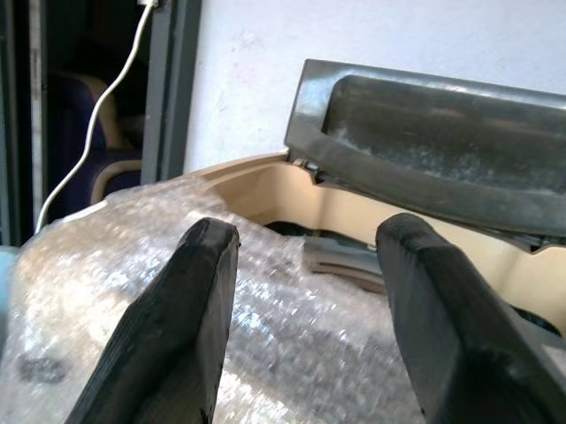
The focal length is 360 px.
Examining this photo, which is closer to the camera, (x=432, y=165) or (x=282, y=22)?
(x=432, y=165)

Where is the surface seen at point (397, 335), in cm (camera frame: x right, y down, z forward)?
(2.9, 3.2, 9.0)

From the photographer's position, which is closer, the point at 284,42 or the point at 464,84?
the point at 464,84

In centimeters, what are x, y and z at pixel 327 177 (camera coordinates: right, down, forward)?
(6.5, -4.4, 51.2)

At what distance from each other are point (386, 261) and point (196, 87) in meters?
0.709

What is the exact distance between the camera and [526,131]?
40.5 cm

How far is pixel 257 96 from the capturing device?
69.0 centimetres

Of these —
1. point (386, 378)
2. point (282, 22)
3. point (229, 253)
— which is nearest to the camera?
point (229, 253)

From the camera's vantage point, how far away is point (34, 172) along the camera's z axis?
1241mm

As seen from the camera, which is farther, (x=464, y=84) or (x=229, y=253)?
(x=464, y=84)

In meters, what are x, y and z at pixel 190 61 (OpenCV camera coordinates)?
(-0.177, -0.285, 0.699)

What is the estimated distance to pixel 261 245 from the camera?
23.4 centimetres

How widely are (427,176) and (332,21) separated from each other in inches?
12.52

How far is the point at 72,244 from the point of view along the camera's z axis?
24.2 centimetres

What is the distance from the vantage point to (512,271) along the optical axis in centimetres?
41.6

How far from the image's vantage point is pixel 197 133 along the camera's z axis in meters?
0.762

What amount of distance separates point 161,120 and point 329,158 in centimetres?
39.9

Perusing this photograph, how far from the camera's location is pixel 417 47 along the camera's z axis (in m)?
0.547

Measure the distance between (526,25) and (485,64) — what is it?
6.3cm

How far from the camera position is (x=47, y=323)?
22.5 cm

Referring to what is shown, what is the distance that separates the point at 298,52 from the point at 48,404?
59.7 centimetres

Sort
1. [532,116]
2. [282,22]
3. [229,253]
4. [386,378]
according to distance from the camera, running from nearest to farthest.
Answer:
[229,253]
[386,378]
[532,116]
[282,22]

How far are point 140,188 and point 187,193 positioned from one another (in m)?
0.042
